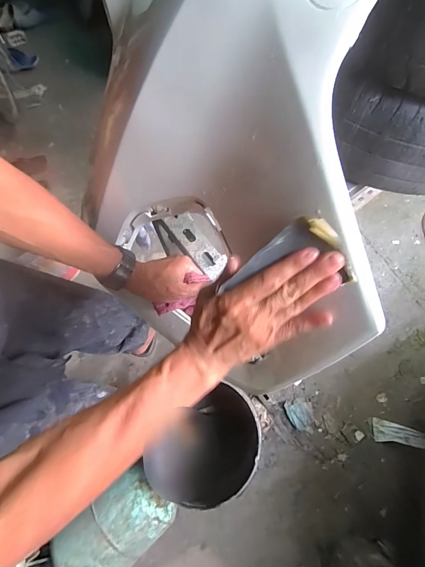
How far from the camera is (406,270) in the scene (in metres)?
1.268

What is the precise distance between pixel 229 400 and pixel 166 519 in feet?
1.133

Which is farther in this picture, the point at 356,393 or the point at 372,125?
the point at 356,393

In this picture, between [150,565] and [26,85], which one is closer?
[150,565]

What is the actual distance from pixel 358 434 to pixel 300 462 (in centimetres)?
22.0

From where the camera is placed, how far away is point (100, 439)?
30.0 centimetres

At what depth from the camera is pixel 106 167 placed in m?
0.380

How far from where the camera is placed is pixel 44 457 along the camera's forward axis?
298 mm

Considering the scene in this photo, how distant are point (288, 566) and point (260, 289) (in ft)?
3.675

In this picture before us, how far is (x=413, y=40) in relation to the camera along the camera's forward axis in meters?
0.309

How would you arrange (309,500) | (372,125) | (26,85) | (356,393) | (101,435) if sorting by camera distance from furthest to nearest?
1. (26,85)
2. (356,393)
3. (309,500)
4. (372,125)
5. (101,435)

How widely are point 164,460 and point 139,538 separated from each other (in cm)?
19.8

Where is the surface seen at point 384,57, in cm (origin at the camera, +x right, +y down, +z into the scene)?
(20.8, -27.3, 34.5)

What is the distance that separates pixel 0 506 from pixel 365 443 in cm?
112.5

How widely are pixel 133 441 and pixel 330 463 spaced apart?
1.009m

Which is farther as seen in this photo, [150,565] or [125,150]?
[150,565]

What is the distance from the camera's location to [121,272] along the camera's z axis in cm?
43.6

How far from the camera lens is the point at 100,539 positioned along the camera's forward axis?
886 millimetres

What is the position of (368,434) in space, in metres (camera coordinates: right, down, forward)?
(0.542, 0.513, 1.092)

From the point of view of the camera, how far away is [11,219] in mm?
352

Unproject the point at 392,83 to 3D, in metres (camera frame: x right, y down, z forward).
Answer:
(0.230, -0.256, 0.368)

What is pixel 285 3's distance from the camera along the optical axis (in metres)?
0.239

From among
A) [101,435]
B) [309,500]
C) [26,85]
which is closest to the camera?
[101,435]
